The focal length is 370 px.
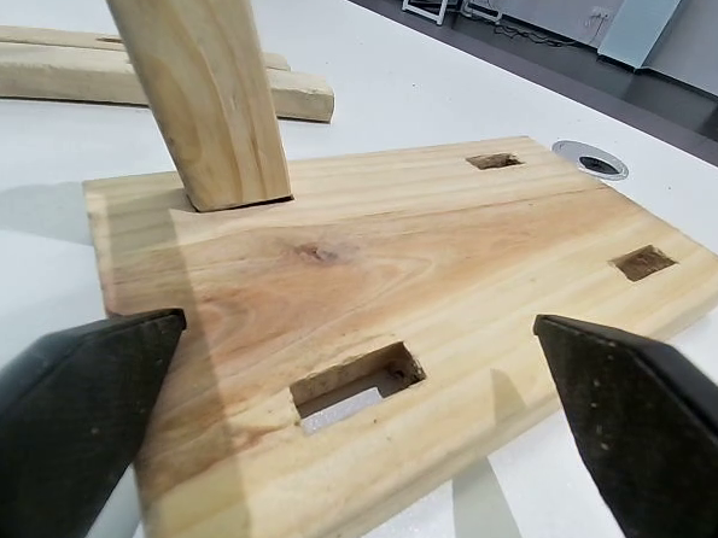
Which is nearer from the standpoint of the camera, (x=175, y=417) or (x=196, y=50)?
(x=175, y=417)

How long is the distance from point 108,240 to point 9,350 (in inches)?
1.67

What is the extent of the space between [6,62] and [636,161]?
438mm

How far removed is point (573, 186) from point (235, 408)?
198 millimetres

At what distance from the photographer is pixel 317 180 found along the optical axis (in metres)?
0.16

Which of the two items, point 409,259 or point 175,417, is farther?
point 409,259

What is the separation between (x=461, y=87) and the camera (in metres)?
0.37

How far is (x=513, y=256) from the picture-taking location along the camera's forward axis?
14.5 cm

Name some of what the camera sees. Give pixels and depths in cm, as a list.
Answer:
- board (462, 240): 14.8 cm

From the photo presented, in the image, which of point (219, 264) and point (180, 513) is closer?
point (180, 513)

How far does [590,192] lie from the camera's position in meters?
0.20

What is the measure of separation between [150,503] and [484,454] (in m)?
0.09

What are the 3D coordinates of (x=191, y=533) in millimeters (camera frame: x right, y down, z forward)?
(-31, 50, 65)

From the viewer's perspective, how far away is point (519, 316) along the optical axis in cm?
12.1

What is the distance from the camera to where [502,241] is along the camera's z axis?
15.1cm

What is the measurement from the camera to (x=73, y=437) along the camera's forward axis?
59 mm

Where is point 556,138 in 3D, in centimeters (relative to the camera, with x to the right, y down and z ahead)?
(16.8, -11.0, 31.8)

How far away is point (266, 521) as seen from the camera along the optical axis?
0.07 m
